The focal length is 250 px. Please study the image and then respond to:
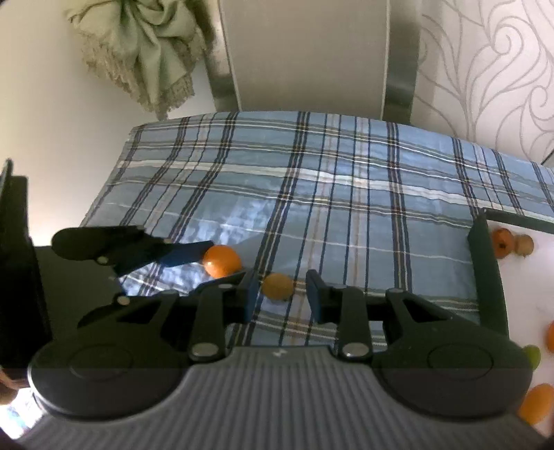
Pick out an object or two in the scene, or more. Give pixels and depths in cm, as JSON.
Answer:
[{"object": "green fringed cloth", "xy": [149, 45], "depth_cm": 32.4}, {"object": "box wall", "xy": [488, 273], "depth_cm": 16.5}]

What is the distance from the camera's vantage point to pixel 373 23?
0.31m

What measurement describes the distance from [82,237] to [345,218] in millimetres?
244

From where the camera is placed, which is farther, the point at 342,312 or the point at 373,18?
the point at 373,18

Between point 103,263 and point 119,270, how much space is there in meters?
0.02

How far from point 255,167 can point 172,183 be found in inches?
4.57

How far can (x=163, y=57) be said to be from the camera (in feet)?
1.17

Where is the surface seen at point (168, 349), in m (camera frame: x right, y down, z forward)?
(-0.028, 0.034, 0.052)

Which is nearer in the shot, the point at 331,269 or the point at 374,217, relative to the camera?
the point at 331,269

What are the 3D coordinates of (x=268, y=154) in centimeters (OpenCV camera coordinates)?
(-1.6, -7.9, 34.2)

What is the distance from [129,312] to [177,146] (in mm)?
364

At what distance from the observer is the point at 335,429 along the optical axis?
3.3 centimetres

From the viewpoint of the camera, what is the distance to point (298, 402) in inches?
1.57

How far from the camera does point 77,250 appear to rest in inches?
5.53

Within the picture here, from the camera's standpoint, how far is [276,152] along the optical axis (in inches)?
13.39

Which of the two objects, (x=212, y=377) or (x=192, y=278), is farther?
(x=192, y=278)

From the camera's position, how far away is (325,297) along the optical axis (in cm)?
9.5

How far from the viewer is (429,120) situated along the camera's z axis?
45.0 centimetres
